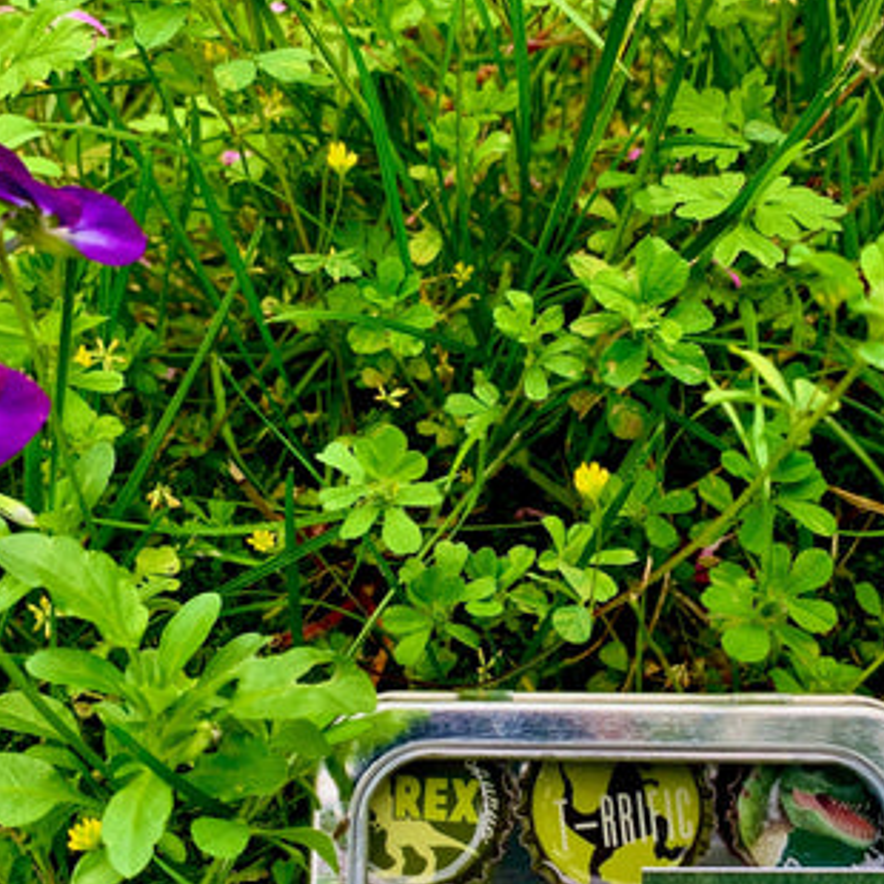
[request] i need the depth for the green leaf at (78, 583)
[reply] 36.2 centimeters
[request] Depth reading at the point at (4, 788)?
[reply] 37.2 centimeters
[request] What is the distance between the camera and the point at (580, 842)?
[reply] 40.9 centimeters
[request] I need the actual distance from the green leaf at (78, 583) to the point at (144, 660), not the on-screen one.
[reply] 2.1 centimeters
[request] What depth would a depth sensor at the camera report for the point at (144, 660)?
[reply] 37.5 centimeters
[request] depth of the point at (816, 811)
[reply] 40.7 centimeters
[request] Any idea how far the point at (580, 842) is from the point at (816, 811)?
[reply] 4.4 centimeters
